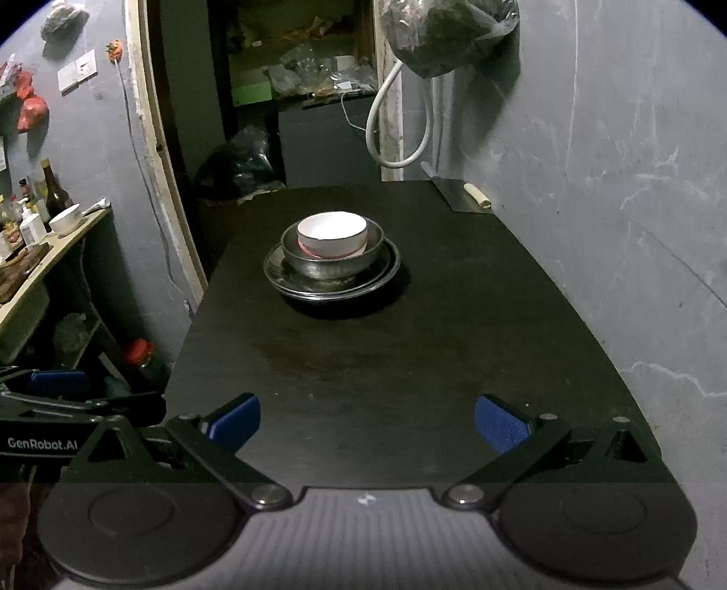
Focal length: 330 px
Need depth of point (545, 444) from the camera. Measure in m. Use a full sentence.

Measured from the camera, point (545, 444) is 0.070 metres away.

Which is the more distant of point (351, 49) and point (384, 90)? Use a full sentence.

When point (351, 49) and point (384, 90) are compared by camera distance, the farther is point (351, 49).

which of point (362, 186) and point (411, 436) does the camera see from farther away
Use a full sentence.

Depth comparison of point (362, 186) and point (411, 436): the farther is point (362, 186).

